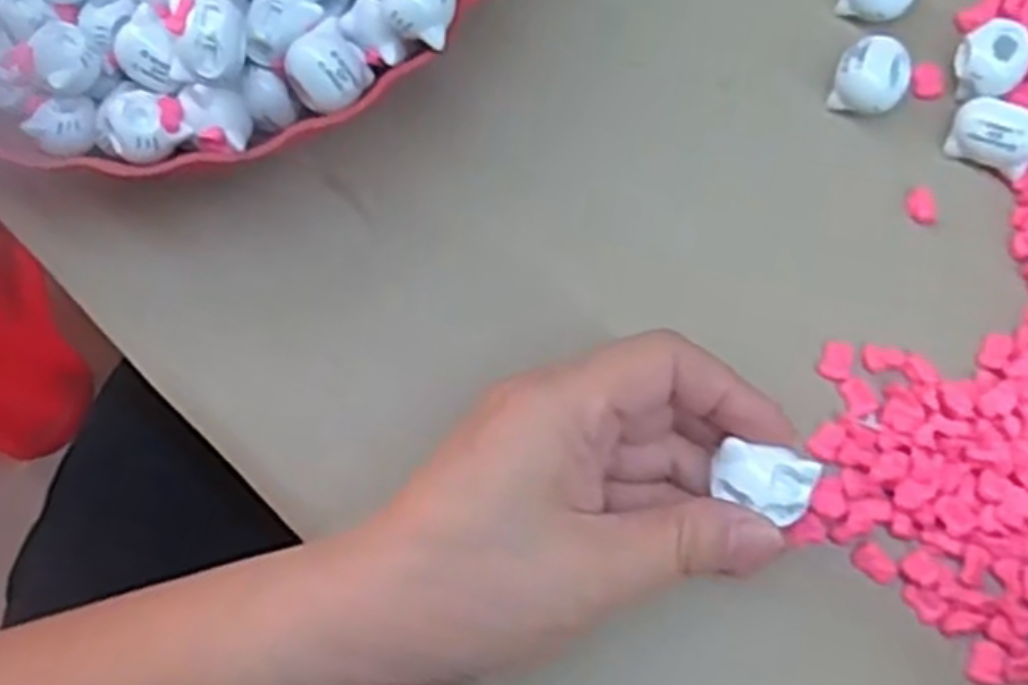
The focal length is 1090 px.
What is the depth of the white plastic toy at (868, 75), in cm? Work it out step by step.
Endpoints: (833, 75), (911, 75)
Real size: about 2.6 cm
Apparent size = 911 - 833 = 78 px
Depth = focal length * real size / apparent size = 1090 * 2.6 / 78 = 36.3 cm
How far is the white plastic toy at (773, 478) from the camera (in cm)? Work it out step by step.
Endpoints: (712, 457), (810, 501)
Real size: about 2.8 cm
Apparent size = sqrt((810 - 712)^2 + (501 - 457)^2) = 107 px
Depth = focal length * real size / apparent size = 1090 * 2.8 / 107 = 28.5 cm
